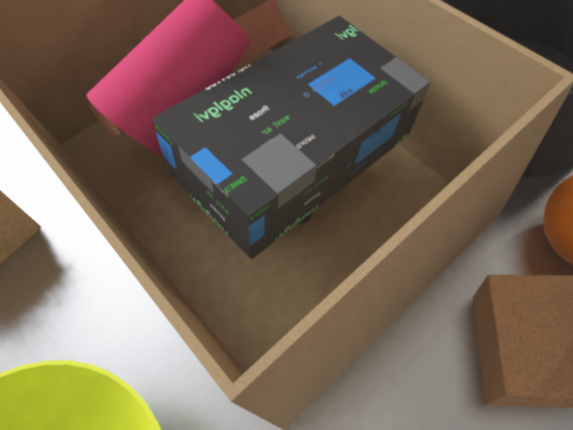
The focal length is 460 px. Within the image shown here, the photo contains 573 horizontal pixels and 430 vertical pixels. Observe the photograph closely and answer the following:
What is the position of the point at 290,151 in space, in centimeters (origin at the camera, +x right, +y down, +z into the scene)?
(0.3, -4.0, 28.8)

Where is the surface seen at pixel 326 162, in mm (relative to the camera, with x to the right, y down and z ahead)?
(25, -33, 289)

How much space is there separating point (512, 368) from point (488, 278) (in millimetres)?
64

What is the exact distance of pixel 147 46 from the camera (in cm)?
31.4

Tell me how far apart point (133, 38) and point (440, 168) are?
0.337 m

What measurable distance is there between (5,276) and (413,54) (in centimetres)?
41.1

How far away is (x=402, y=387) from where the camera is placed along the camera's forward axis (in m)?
0.345

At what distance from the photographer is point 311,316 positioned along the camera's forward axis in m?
0.209

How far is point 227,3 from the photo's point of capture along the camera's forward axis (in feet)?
1.734

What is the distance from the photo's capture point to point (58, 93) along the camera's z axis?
46.9 centimetres

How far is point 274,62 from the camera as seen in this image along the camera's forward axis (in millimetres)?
328

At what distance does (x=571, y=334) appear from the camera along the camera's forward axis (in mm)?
298

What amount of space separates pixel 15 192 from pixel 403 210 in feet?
1.282

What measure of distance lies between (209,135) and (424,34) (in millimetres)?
174

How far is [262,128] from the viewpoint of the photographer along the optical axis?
296mm

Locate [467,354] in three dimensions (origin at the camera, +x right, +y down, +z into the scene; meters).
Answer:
(0.143, 0.110, 0.350)

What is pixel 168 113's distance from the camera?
0.980 ft
